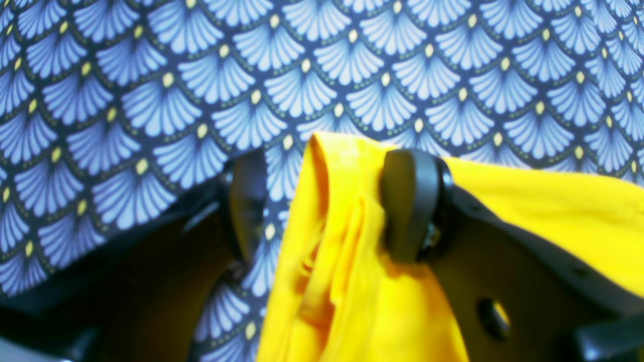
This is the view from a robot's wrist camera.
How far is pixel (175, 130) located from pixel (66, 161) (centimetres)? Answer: around 4.6 cm
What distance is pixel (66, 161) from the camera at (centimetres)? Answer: around 11.4 cm
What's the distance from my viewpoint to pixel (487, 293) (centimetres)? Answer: around 6.9 cm
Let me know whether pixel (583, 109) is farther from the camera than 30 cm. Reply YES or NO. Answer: NO
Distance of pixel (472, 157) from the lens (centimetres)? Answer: around 12.7 cm
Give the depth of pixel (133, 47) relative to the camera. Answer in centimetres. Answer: around 12.3 cm
